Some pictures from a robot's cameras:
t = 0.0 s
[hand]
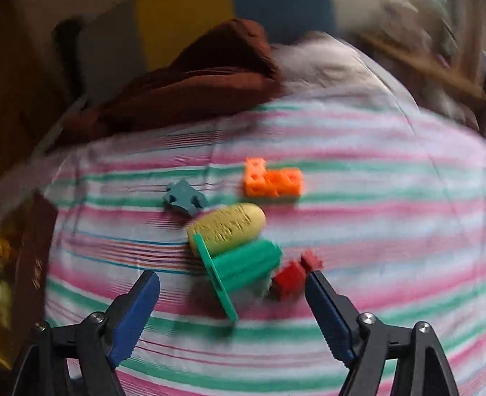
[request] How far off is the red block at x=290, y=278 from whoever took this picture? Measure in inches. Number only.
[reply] 6.0
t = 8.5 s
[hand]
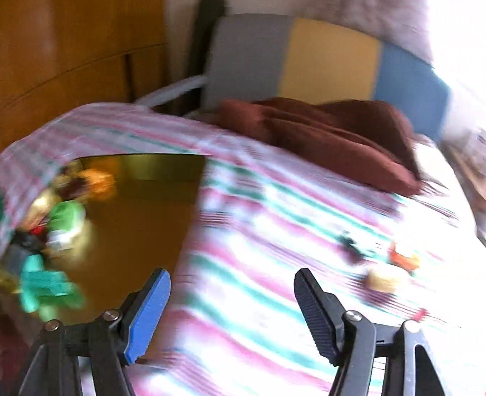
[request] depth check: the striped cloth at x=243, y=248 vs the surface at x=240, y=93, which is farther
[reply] surface at x=240, y=93
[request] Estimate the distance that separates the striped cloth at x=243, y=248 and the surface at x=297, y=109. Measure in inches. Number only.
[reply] 18.9
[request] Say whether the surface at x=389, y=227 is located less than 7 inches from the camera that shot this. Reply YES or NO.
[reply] NO
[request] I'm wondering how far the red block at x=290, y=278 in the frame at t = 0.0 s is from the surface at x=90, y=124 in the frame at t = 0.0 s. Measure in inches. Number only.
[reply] 18.9
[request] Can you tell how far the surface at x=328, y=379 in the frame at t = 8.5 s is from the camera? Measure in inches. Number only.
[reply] 6.3
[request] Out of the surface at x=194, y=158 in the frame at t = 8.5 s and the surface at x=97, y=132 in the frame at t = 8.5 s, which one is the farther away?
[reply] surface at x=97, y=132 in the frame at t = 8.5 s
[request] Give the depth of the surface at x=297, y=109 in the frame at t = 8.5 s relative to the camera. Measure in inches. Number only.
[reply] 23.2
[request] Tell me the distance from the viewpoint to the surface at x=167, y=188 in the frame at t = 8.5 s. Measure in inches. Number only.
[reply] 13.4
